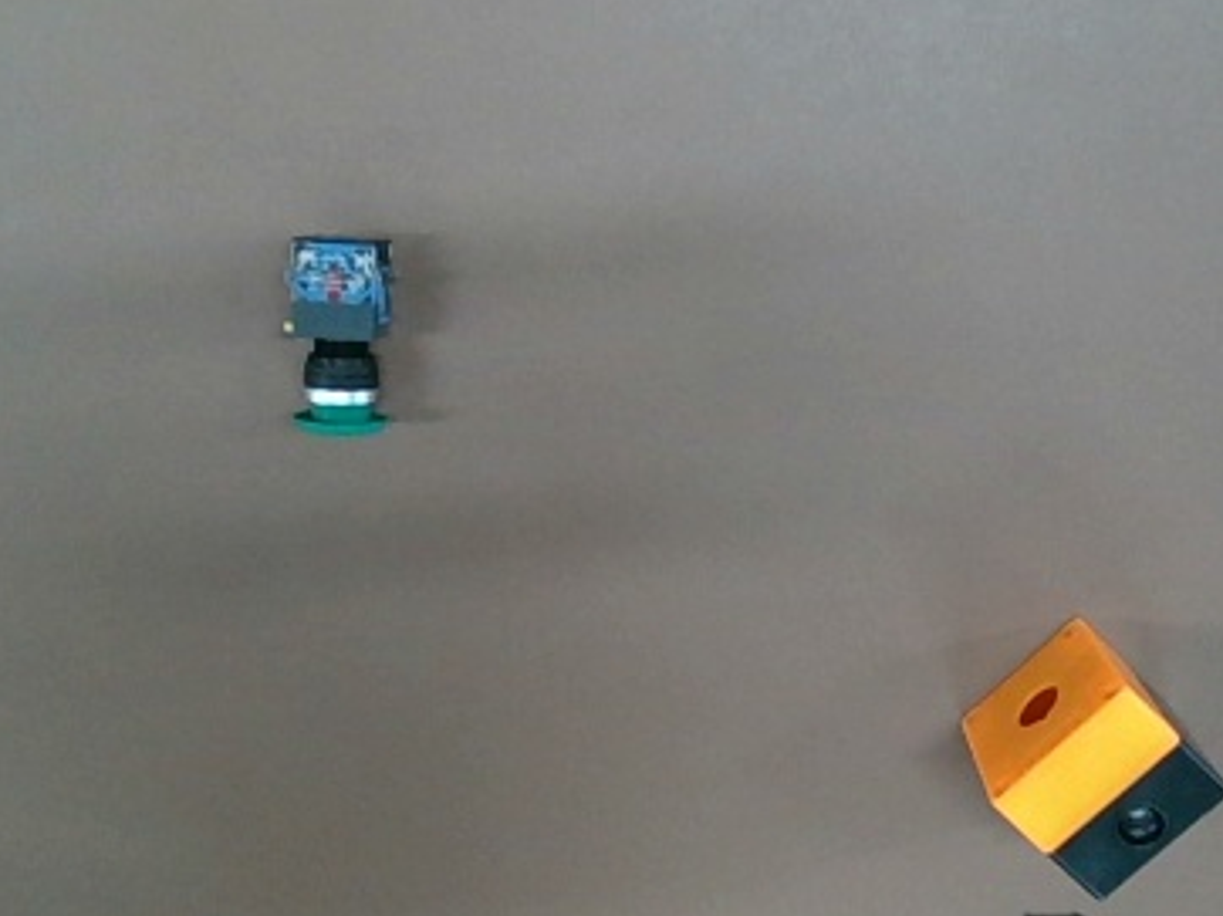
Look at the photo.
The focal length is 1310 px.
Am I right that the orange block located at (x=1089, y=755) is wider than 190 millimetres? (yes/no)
no

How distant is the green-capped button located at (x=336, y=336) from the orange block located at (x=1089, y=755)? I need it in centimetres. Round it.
~34 centimetres

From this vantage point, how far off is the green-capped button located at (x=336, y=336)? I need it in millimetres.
~513 millimetres

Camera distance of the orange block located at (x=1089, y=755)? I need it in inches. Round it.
~20 inches

